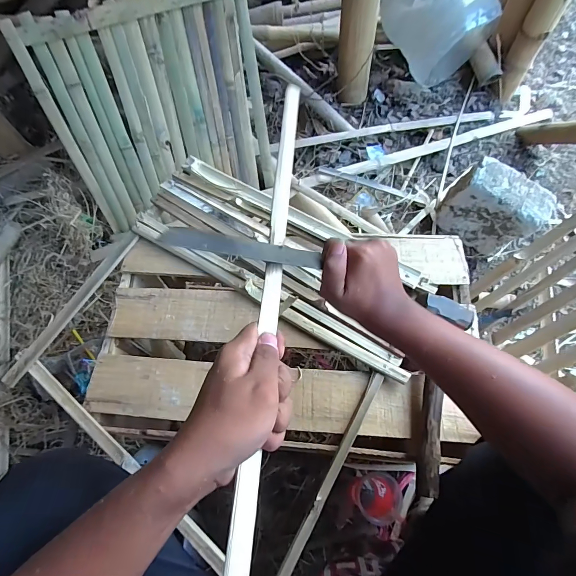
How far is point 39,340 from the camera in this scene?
510 mm

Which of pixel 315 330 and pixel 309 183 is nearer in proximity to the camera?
pixel 315 330

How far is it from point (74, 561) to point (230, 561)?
0.11 metres

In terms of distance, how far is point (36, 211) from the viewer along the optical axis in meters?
0.95

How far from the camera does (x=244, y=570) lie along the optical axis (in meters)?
0.22

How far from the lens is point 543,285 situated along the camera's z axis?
0.77 metres

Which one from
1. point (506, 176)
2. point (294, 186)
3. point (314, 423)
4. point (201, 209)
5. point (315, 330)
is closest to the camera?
point (314, 423)

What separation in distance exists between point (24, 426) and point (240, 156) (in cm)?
83.8

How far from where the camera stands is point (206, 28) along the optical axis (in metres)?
0.77

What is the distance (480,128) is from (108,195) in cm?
111.6

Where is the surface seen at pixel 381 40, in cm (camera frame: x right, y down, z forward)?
(29.1, -78.5, 118.6)

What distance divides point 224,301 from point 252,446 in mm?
353

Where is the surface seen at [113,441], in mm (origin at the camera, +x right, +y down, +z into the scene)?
(-250, 220, 458)

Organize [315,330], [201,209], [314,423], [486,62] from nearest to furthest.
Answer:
[314,423]
[315,330]
[201,209]
[486,62]

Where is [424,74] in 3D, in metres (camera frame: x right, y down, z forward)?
(0.406, -0.639, 1.118)

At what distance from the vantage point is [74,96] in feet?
2.54

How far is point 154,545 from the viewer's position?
231mm

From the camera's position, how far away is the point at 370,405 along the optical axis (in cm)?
48.9

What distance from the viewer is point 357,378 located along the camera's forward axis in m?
0.51

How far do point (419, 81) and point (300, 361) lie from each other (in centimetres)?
94.5

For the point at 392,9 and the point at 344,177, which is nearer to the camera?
the point at 344,177

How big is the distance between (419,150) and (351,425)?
91.8 centimetres

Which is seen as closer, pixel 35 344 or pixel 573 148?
pixel 35 344
